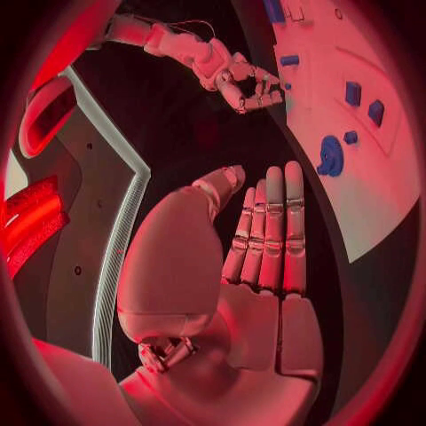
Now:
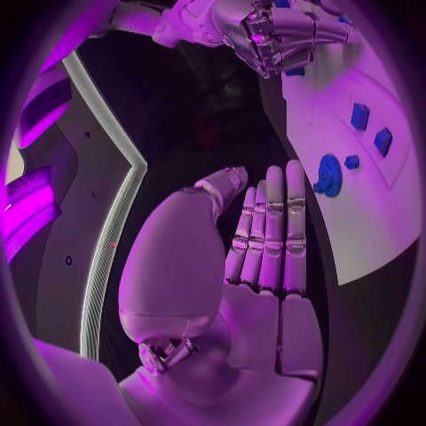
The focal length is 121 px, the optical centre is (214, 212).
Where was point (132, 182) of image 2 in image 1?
[137, 189]
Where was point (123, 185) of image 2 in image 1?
[128, 192]
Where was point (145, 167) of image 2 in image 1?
[148, 173]
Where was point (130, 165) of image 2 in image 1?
[134, 172]
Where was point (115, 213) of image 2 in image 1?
[122, 221]
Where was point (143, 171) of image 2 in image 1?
[147, 177]
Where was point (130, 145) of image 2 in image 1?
[132, 154]
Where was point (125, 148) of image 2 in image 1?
[128, 157]
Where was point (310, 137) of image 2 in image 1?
[309, 121]
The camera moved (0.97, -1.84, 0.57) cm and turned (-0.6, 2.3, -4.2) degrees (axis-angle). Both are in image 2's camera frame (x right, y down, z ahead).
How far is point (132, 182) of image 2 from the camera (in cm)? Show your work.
Same point in image 1: (137, 189)
Lens distortion: too large to triangulate
Depth ≈ 120.3 cm
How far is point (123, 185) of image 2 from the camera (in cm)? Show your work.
Same point in image 1: (128, 192)
Lens distortion: too large to triangulate
Depth ≈ 113.2 cm
